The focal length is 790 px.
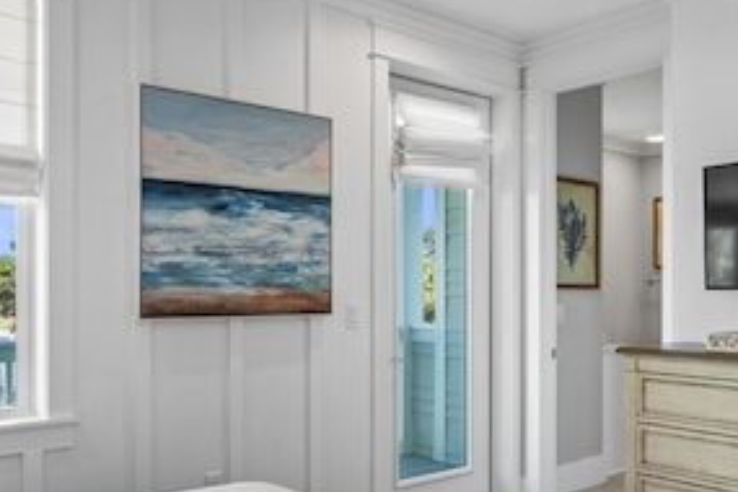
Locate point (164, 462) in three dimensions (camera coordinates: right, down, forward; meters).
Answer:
(-0.81, 0.87, 3.17)

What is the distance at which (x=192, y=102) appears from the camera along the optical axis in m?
3.30

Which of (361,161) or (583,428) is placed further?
(583,428)

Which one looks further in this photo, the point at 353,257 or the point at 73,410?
the point at 353,257

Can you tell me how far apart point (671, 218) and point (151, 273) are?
7.58 feet

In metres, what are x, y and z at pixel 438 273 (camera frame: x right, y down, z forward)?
(0.41, 0.16, 4.50)

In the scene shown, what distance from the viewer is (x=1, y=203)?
2.91m

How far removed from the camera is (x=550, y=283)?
4463 mm

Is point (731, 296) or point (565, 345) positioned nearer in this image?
point (731, 296)

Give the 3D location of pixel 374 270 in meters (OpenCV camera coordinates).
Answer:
(0.03, 0.13, 3.93)

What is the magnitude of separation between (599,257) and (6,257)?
12.1 feet

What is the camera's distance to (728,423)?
2760mm

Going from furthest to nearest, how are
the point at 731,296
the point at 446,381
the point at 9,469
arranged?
the point at 446,381, the point at 731,296, the point at 9,469

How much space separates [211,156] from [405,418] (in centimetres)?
181

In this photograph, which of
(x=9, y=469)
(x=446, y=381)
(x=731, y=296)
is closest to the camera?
(x=9, y=469)

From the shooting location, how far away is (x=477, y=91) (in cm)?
455

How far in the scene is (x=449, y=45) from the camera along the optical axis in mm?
4321

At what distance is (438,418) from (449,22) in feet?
7.19

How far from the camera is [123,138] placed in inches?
123

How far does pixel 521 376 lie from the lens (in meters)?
4.55

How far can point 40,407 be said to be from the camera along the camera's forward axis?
9.60 feet

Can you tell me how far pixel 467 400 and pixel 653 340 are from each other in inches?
96.2

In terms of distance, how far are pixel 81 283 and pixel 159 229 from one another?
37cm
